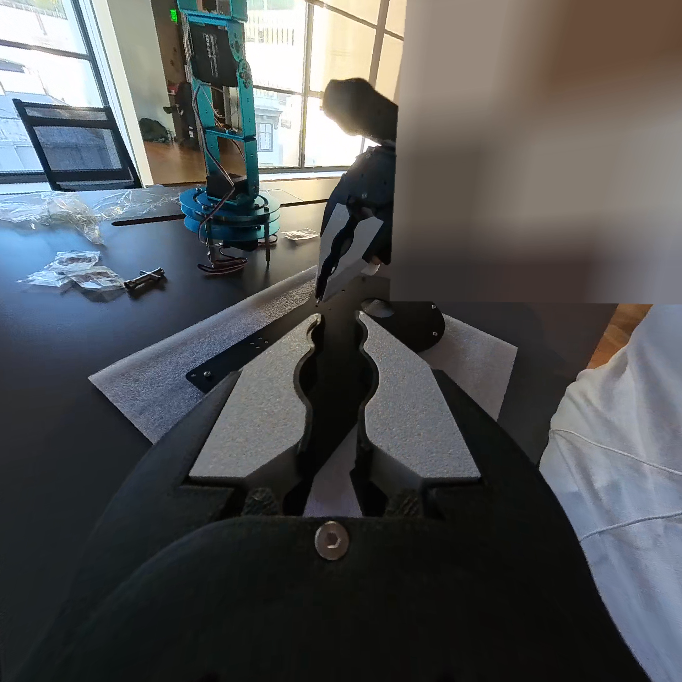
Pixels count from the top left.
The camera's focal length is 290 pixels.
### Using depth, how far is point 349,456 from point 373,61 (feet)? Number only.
17.9

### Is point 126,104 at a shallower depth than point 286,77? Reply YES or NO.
YES

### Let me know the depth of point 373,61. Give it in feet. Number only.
12.9

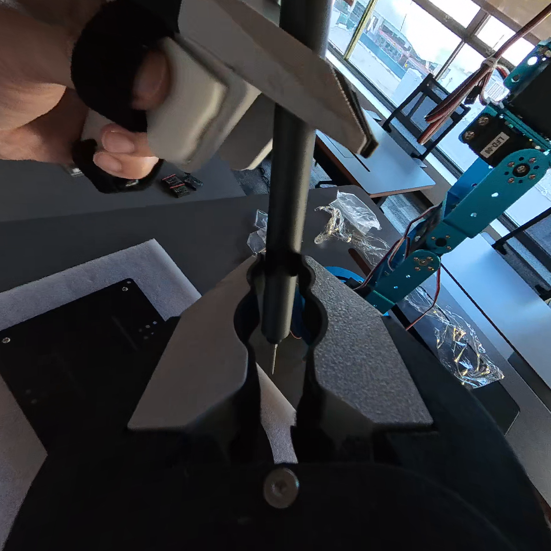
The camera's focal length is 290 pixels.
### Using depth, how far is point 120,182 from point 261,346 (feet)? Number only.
0.8

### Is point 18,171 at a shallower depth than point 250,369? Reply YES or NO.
NO

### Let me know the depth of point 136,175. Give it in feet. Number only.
0.5

